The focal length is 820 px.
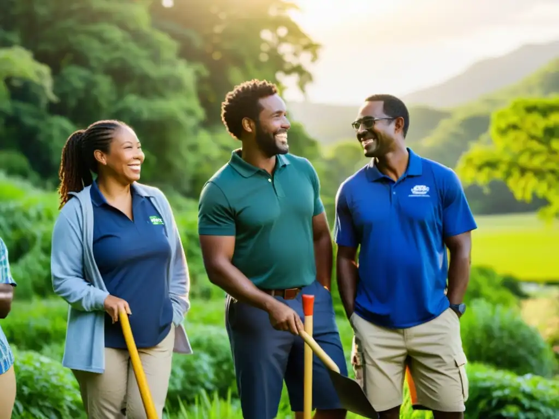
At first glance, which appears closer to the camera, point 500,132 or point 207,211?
point 207,211

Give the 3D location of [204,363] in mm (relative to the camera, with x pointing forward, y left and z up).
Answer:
(6656, 611, -1255)

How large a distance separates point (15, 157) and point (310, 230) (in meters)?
10.2

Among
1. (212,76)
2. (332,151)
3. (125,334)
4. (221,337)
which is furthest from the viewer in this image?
(332,151)

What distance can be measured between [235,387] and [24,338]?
231 cm

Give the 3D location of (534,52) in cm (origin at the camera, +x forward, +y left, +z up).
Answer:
(3669, -1142, 704)

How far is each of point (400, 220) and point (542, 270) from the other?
18072mm

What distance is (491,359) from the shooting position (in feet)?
26.5

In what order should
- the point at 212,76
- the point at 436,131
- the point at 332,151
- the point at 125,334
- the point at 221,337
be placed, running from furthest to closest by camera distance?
the point at 436,131
the point at 332,151
the point at 212,76
the point at 221,337
the point at 125,334

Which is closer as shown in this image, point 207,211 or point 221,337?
point 207,211

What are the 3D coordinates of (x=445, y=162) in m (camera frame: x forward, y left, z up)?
(26.75, -5.44, 1.53)

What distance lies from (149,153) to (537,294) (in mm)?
8327

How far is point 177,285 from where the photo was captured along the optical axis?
3.78 m

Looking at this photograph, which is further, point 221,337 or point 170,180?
point 170,180

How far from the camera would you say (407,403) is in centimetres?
505

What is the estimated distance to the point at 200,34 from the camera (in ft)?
54.6

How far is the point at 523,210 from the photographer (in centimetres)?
2539

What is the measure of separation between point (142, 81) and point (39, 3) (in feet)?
7.83

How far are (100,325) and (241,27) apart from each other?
13683mm

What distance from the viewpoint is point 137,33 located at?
48.1ft

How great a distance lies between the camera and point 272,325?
3469 millimetres

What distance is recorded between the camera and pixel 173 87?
1429 centimetres

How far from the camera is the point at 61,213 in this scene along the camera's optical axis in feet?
11.5
